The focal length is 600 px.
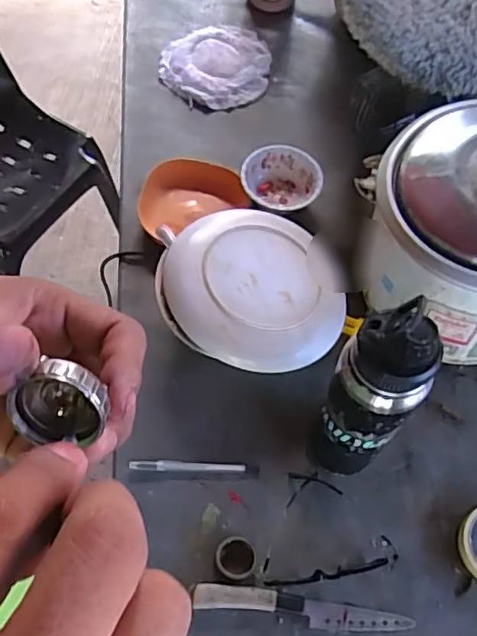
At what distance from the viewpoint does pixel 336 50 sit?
1.070 meters

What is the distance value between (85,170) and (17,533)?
1.234 m

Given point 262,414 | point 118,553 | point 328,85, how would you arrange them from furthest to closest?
point 328,85 > point 262,414 > point 118,553

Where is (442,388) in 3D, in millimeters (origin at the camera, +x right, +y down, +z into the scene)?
(254, 93, 766)

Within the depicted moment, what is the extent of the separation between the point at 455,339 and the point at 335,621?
12.94 inches

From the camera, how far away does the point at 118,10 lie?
87.36 inches

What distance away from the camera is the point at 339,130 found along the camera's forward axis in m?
0.981

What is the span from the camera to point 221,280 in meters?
0.707

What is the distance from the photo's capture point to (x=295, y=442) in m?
0.702

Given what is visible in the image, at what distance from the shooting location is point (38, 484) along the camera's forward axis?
0.523 feet

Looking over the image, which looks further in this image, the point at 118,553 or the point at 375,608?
the point at 375,608

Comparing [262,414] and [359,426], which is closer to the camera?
[359,426]

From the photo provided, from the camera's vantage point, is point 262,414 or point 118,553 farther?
point 262,414

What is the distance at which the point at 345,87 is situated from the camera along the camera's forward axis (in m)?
1.011

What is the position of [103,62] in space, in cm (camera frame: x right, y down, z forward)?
(-46.3, -85.2, 211.0)

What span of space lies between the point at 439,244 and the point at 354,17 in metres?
0.341

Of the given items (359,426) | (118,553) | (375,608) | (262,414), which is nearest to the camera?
(118,553)

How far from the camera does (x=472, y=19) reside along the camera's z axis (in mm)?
775

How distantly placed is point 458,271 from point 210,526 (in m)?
0.368

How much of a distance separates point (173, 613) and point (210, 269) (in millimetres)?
590

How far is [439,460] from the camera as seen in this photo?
0.715 m

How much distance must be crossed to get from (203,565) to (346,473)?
193 millimetres

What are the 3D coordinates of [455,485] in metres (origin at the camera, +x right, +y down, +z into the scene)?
(0.250, 0.198, 0.699)
